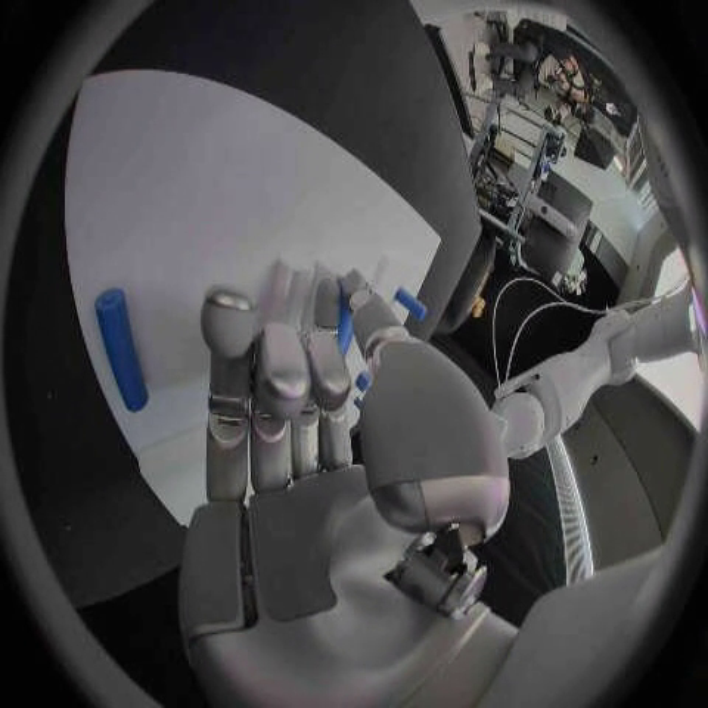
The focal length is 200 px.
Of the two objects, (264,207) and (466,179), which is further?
(466,179)

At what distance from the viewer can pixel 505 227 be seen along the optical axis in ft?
2.844

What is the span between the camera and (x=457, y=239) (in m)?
0.375

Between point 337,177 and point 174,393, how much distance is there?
0.151 metres

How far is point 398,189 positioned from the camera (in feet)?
0.541

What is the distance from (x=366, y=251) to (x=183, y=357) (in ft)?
0.511

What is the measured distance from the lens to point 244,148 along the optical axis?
0.213 ft

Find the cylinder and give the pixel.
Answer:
(121, 350)

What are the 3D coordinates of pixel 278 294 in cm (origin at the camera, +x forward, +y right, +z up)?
(12.6, -4.7, 3.2)

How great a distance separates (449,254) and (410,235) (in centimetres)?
22.8

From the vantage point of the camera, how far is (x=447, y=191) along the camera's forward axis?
0.759ft

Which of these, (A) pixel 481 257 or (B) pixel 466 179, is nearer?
(B) pixel 466 179

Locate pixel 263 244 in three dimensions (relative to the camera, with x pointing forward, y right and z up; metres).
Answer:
(0.100, -0.048, 0.050)

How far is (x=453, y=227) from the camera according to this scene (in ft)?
1.052

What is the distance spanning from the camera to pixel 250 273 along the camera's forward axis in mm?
103

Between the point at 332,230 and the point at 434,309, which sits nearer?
the point at 332,230

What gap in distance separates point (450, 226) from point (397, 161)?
0.223 m

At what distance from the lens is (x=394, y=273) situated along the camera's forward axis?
8.97 inches
